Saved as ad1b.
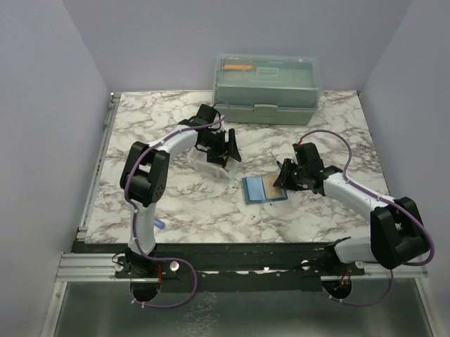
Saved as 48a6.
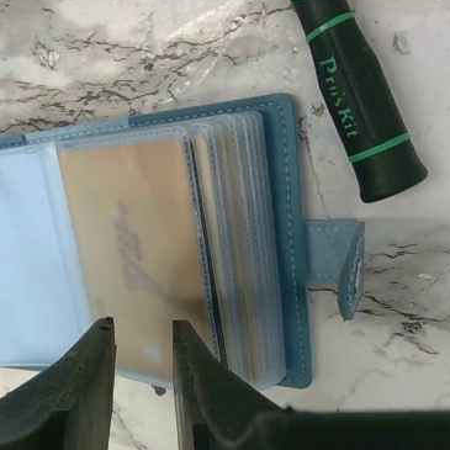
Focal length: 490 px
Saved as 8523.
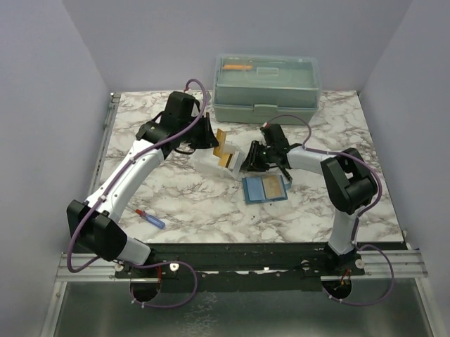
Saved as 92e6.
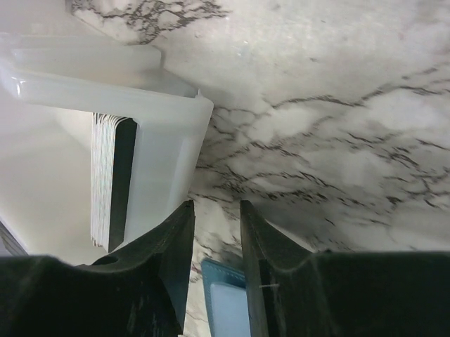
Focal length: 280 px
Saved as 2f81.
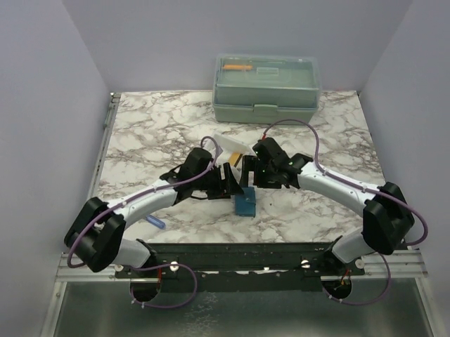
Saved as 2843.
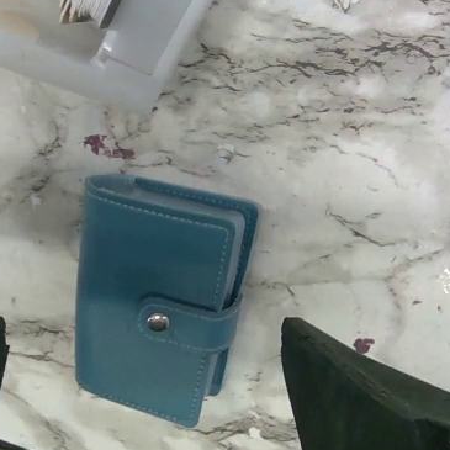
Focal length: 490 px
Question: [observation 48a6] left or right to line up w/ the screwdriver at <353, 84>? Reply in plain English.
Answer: Pretty sure it's right.

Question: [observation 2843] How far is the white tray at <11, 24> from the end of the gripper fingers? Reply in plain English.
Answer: Close to 10.0 cm.

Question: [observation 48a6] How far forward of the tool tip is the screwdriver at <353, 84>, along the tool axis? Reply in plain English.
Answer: Around 3.6 cm forward.

